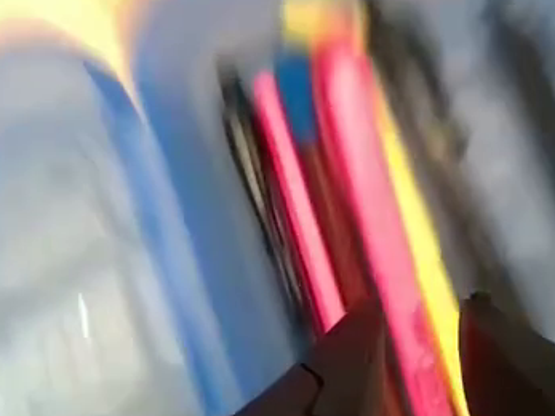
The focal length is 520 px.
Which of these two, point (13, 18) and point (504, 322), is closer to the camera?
point (504, 322)

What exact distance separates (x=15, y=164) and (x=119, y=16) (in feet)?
0.161

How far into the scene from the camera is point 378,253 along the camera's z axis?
123 mm

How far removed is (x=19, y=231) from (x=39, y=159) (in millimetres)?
21

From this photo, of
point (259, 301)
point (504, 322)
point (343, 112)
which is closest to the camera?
point (504, 322)

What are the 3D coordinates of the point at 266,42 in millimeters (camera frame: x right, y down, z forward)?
(-2, -43, 140)

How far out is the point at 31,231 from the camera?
0.156 metres

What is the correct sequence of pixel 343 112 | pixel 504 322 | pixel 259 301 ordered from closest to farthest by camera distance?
pixel 504 322 → pixel 343 112 → pixel 259 301

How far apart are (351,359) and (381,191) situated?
0.057 meters

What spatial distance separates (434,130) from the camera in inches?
5.23

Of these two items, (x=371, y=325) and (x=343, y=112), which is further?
(x=343, y=112)

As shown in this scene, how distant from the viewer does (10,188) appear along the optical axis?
0.156m

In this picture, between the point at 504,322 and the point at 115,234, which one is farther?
the point at 115,234

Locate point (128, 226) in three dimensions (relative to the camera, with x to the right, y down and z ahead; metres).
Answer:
(-0.040, 0.005, 0.151)

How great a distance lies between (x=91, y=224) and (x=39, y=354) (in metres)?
0.040

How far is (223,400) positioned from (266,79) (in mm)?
88

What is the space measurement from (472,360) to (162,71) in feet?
0.351

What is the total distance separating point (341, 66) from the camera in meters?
0.122

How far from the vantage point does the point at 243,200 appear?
0.143m

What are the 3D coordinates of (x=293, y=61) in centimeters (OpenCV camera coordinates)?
(0.5, -3.7, 13.4)

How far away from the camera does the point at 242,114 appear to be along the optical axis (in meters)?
0.141

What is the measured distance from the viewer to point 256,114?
14.0cm

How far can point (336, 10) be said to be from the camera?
136 millimetres
